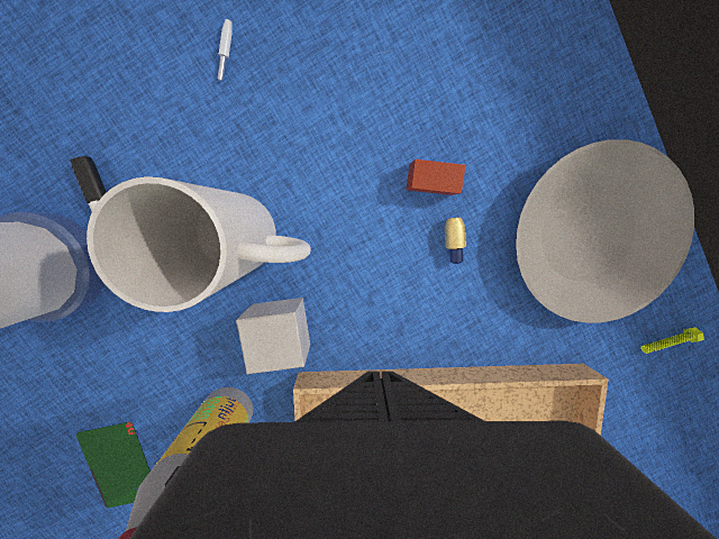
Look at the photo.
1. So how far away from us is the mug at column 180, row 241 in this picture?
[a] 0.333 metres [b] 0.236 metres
b
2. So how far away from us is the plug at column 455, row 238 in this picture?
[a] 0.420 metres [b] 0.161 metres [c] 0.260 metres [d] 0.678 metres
c
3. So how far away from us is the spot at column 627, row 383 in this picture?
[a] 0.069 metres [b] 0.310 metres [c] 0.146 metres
b
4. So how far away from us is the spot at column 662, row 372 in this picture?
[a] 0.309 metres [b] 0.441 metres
a
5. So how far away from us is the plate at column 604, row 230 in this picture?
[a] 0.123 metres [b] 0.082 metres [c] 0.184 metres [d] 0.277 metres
d
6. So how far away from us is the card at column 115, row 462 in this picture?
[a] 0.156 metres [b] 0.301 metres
b
